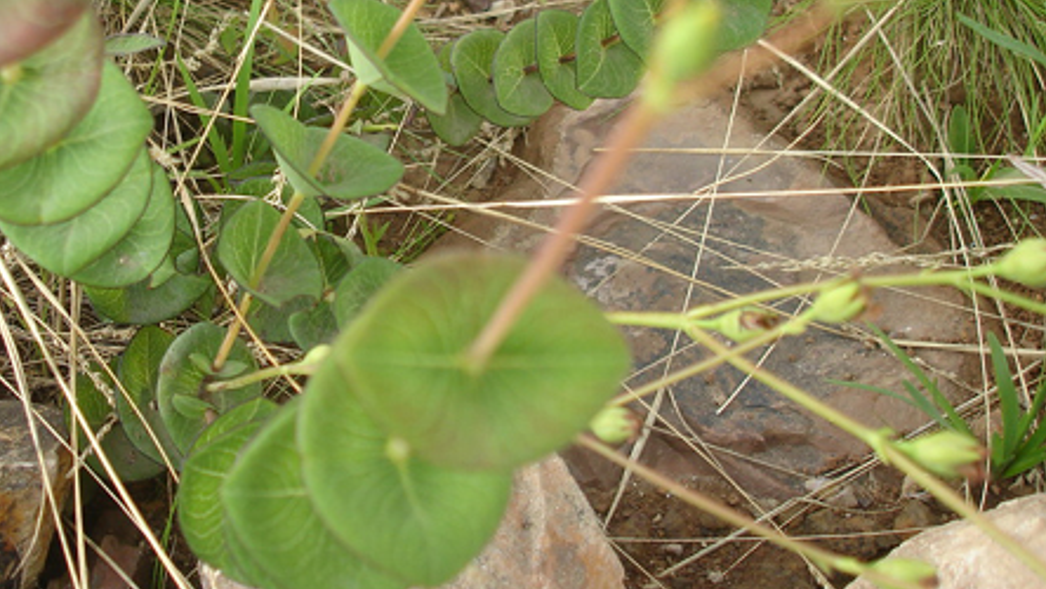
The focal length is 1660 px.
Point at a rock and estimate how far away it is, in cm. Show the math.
Location: (731, 248)
Endpoints: (552, 111), (910, 427)
Size in the image = √((910 − 552)² + (427 − 111)²) = 478 px
Actual size ≈ 11.8 cm
Distance from the camera = focal length × actual size / size in the image = 1660 × 11.8 / 478 = 41.0 cm
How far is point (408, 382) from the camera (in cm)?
22.6
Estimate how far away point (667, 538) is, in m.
0.381
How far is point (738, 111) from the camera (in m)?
0.439
